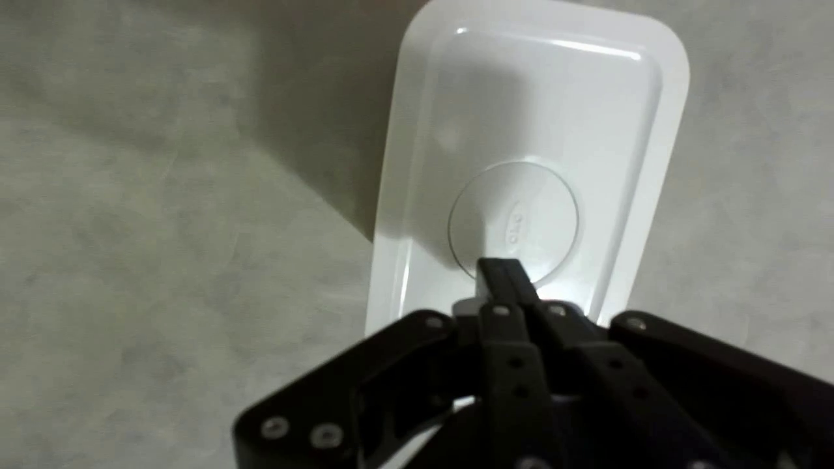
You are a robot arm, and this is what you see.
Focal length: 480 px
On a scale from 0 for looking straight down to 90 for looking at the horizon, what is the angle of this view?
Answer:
18 degrees
